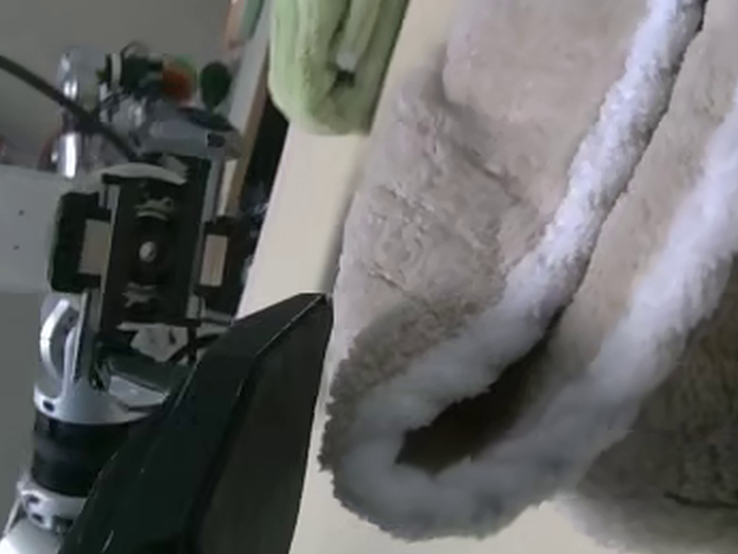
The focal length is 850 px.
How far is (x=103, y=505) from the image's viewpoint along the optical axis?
84 millimetres

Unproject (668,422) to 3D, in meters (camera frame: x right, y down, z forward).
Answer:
(0.040, 0.019, 0.108)

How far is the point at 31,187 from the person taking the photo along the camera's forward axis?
1.088 feet

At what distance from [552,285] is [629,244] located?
0.040 feet

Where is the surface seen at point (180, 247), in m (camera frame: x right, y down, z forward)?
(-0.069, -0.011, 0.323)

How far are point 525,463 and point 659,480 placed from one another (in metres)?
0.023

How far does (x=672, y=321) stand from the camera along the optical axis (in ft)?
0.302

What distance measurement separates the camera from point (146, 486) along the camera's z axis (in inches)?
3.39

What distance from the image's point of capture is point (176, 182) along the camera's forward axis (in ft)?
1.060

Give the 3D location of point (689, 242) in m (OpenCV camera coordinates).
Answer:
(0.037, -0.004, 0.094)

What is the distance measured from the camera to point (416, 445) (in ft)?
0.373

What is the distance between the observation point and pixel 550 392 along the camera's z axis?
0.103 m

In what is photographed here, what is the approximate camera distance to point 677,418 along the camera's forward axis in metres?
0.107

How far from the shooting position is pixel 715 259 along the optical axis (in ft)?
0.301
